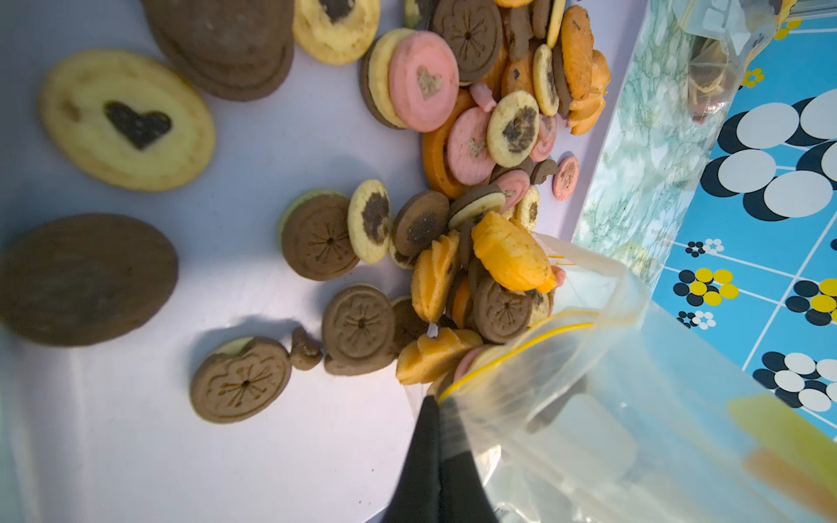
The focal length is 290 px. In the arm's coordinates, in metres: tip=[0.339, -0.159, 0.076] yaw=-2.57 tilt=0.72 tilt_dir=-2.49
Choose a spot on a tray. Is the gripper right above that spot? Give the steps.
Tray: at (114, 453)
Where the gripper would land: (362, 335)
Error right in the picture: about -0.081 m
Error up in the picture: about -0.011 m
Picture right, in the arm's axes = (cos(yaw), sin(yaw)) = (cos(-2.57), sin(-2.57)) = (-0.841, -0.541)
Picture up, in the arm's axes = (-sin(yaw), cos(yaw)) = (0.541, -0.841)
Move = error right * picture right + error up * picture up = -0.081 * (-0.841, -0.541) + (-0.011) * (0.541, -0.841) = (0.062, 0.053) m
Target = tip + move = (0.339, -0.159) + (0.062, 0.053) = (0.401, -0.106) m
Length of the move = sqrt(0.062^2 + 0.053^2) = 0.082 m
Lined up (within 0.02 m)? 0.082 >= 0.02, so no
